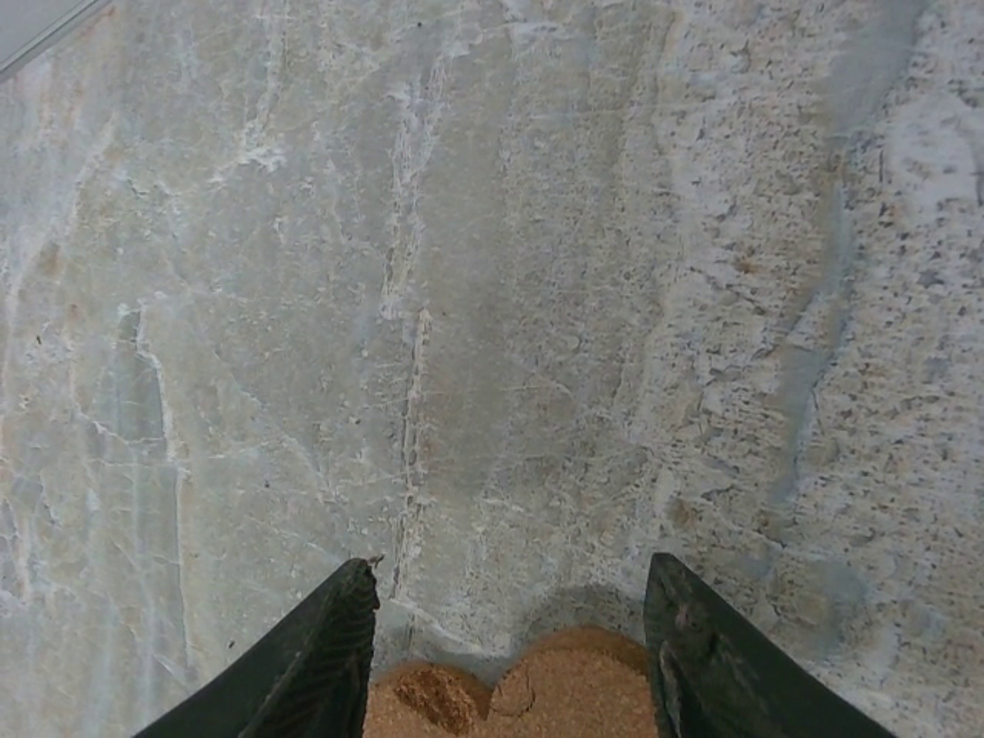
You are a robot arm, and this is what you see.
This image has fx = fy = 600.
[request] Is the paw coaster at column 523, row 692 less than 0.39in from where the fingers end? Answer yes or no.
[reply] no
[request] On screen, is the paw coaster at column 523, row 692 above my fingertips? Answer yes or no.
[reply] no
